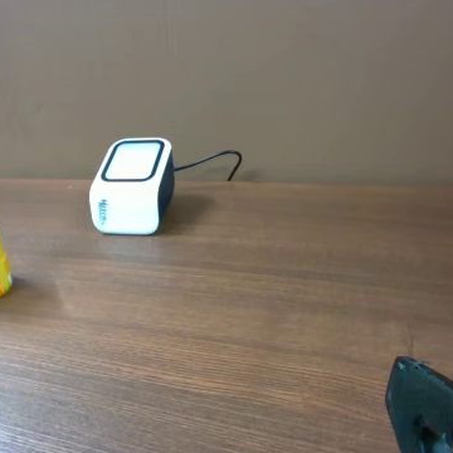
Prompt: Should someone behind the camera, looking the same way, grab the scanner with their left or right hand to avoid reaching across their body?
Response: Left

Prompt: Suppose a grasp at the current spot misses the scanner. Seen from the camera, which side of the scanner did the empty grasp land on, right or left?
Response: Right

